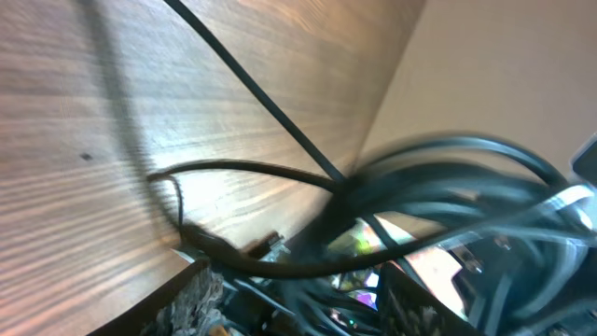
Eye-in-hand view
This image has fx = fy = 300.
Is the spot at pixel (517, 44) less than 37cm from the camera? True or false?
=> false
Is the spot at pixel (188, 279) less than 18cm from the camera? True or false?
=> true
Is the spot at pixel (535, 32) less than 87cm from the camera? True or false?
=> true
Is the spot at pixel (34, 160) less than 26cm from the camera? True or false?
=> true
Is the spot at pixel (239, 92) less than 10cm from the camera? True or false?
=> false
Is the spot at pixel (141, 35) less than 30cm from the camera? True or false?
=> true
